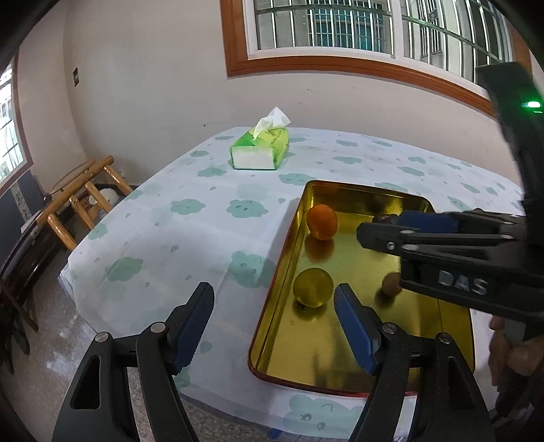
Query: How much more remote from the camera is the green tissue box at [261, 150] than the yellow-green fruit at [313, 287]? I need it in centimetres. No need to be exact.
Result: 22 centimeters
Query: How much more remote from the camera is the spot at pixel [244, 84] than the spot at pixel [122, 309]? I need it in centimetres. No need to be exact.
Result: 60 centimeters
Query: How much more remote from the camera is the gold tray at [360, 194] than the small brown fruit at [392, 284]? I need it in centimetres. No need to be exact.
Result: 8 centimeters
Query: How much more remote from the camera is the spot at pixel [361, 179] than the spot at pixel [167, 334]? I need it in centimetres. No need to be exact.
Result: 30 centimeters
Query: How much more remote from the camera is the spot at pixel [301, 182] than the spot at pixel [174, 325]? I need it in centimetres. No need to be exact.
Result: 29 centimeters
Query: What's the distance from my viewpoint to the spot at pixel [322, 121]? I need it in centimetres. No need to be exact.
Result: 79 centimeters
